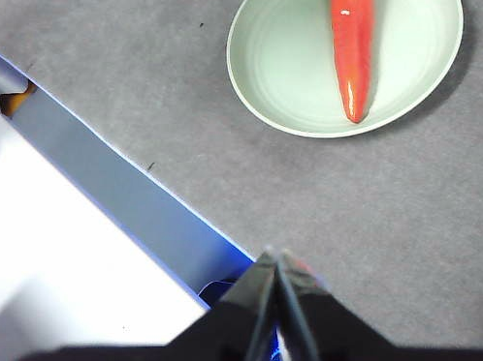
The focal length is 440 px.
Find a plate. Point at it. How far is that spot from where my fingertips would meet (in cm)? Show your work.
Where the fingertips would meet: at (277, 260), depth ≈ 13.4 cm
Plate: at (279, 45), depth ≈ 41.0 cm
Forward = object depth - fingertip depth = 41.0 - 13.4 = 27.6 cm
Right of the fingertips ≈ 0.2 cm
Down from the fingertips ≈ -15.0 cm
Straight-line distance = √(forward² + right² + down²) = √(27.6² + 0.2² + (-15.0)²) = 31.4 cm
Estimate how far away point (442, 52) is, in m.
0.346
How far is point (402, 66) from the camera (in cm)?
36.5
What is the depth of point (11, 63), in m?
0.505
